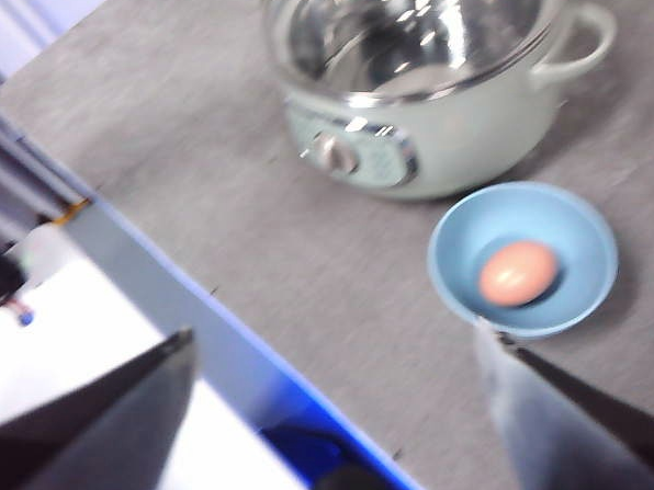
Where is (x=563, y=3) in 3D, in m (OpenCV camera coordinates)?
(0.162, -0.166, 0.337)

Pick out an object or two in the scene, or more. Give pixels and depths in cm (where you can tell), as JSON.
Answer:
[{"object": "bowl", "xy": [523, 257], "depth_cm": 35.6}, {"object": "blue strip", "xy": [233, 366]}]

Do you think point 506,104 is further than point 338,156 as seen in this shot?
No

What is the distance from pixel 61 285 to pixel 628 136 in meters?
0.557

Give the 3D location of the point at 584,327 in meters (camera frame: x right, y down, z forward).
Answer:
(0.187, 0.060, 0.356)

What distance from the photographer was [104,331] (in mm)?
475

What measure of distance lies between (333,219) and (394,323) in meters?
0.121

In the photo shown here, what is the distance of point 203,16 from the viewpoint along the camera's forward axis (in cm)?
69.7

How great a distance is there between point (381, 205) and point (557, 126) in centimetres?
17.5

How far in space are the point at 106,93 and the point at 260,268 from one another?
1.239 ft

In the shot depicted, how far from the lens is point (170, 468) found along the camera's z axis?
39.2 centimetres

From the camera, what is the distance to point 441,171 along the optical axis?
1.250ft

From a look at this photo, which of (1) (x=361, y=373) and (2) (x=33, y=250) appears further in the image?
(2) (x=33, y=250)

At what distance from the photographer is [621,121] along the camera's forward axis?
43.2 cm

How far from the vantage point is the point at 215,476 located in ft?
1.242

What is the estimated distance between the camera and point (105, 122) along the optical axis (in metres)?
0.631

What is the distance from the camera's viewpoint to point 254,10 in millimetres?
674

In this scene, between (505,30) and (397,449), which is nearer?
(397,449)
